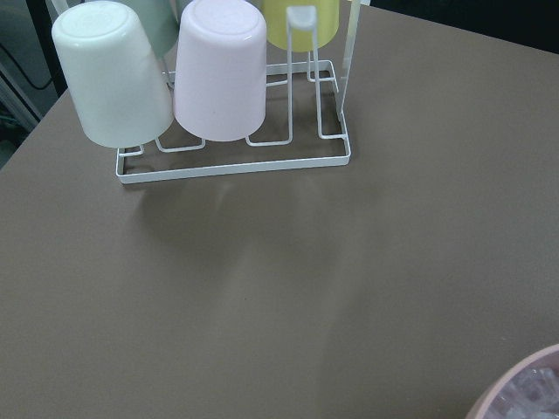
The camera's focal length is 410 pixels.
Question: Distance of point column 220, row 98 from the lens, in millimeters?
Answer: 291 millimeters

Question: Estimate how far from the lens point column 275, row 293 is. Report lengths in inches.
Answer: 13.7 inches

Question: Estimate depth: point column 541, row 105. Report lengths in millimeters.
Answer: 438 millimeters

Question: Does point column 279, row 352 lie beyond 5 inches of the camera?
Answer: yes

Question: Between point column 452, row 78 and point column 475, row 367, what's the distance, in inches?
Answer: 12.1 inches

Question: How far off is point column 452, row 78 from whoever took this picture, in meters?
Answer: 0.456 meters

